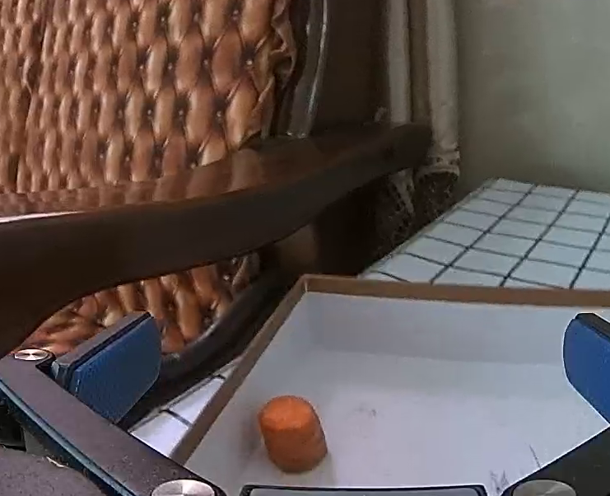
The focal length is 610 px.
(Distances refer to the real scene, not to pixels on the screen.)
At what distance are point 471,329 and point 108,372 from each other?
243 mm

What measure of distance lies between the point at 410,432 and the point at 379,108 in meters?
0.472

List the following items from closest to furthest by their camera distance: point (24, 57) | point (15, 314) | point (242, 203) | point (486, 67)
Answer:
point (15, 314), point (242, 203), point (486, 67), point (24, 57)

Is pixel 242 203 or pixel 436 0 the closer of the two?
pixel 242 203

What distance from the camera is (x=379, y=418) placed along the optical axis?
0.293 meters

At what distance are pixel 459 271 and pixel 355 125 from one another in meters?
0.219

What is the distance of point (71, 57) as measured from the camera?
2.551 ft

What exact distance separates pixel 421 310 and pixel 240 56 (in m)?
0.365

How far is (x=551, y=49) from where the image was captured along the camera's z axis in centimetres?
60.4

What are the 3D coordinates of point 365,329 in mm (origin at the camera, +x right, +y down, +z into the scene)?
(33, 45, 338)

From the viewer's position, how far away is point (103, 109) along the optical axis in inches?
28.29

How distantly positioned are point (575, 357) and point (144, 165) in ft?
1.971

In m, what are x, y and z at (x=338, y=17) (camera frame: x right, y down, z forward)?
(0.031, -0.224, 0.571)

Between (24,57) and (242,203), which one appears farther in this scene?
(24,57)

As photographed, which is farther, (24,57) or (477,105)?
(24,57)

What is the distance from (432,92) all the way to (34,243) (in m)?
0.493

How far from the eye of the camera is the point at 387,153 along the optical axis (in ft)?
1.889

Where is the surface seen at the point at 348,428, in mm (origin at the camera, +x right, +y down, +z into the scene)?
(20, 87, 287)

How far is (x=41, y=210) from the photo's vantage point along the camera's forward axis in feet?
1.024

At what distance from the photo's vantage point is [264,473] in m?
0.255

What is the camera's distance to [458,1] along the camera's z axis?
0.647 m

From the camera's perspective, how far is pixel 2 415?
89 mm

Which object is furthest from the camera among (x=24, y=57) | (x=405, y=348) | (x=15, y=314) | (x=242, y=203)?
(x=24, y=57)
